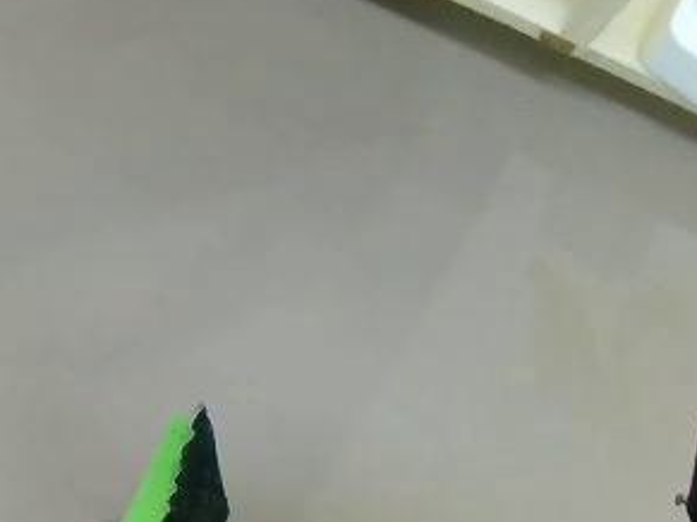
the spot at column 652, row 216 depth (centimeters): 52
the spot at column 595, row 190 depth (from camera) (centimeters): 52
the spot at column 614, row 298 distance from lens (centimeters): 51
